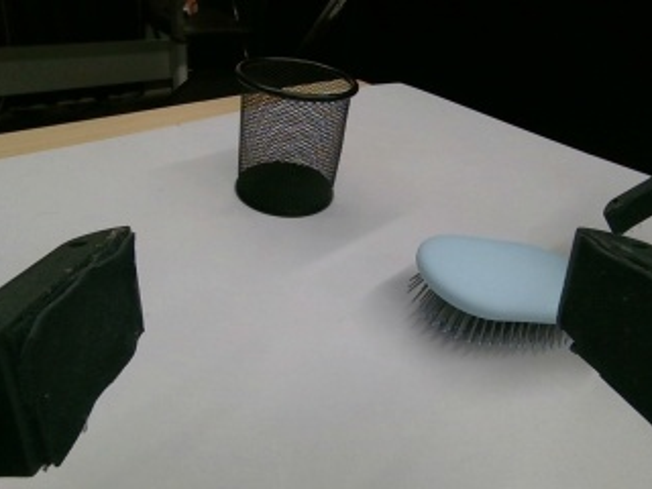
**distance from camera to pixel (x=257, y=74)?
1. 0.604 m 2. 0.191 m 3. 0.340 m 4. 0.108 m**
3

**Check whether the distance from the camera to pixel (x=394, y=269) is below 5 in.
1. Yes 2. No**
2

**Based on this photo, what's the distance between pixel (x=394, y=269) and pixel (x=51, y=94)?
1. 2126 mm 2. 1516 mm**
1

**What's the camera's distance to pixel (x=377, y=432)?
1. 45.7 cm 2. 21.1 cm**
2

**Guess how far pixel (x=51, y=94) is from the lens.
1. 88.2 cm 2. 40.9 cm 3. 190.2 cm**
3

